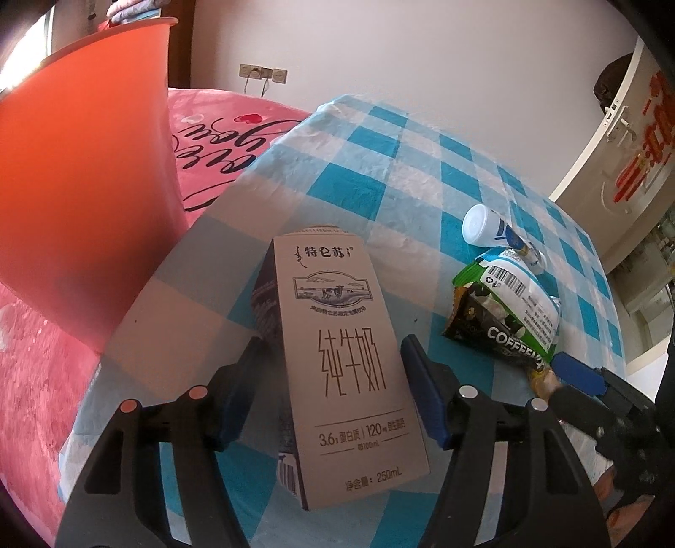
[request] How far does the camera sit from the spot at column 130, row 253? [m] Round it.
[reply] 0.13 m
[request] what is distance of the spot at column 381, row 196 to the camera
[m] Round it.
[reply] 0.21 m
[request] What is the distance between the camera and the spot at column 115, row 288? [m] Round it.
[reply] 0.12 m
[request] Relative to the camera, is the spot at column 547, row 268 nearer than the spot at column 499, row 319? Return a boolean.
[reply] false
[request] Is the spot at column 496, row 164 at a shallower depth than the spot at column 460, row 112? Return a boolean.
[reply] true
[request] How much distance lies between the spot at column 460, row 112 and the spot at column 547, row 268, point to point? [m] Round it.
[reply] 1.23 m
[request] what is distance between the spot at column 499, row 319 and the spot at column 130, row 253
[m] Round it.
[reply] 0.23 m
